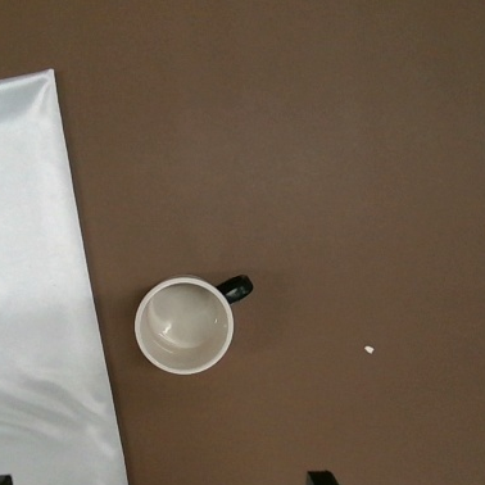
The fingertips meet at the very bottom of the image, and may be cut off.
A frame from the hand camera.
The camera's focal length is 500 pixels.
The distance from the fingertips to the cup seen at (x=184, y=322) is 0.403m.
